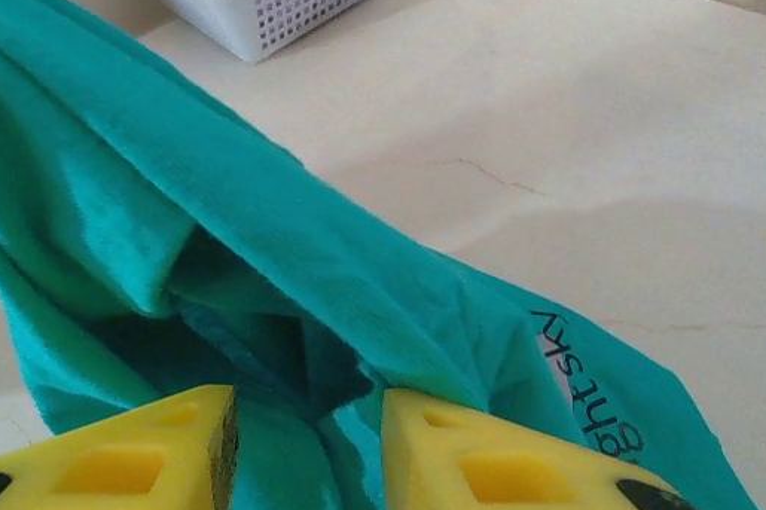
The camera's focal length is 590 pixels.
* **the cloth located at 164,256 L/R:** Left
